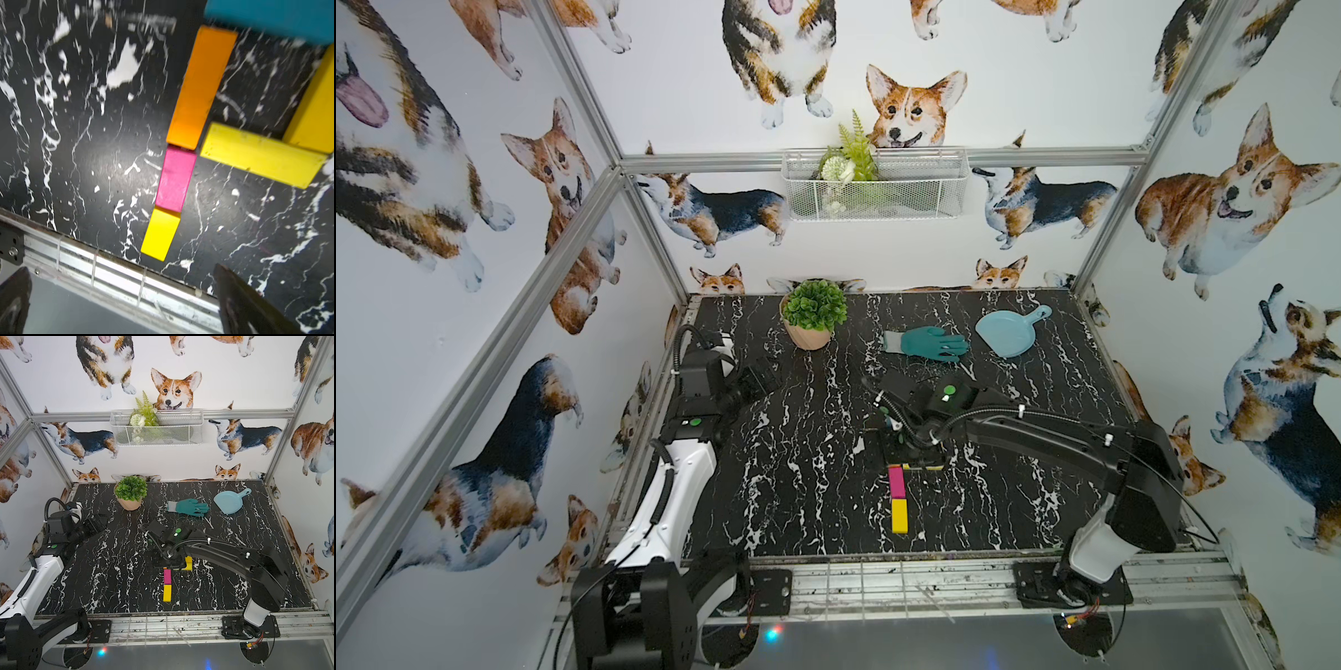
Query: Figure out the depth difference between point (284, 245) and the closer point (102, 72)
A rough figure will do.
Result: 0.04 m
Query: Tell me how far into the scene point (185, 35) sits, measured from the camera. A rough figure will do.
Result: 0.17 m
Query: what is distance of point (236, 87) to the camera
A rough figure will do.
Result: 0.18 m
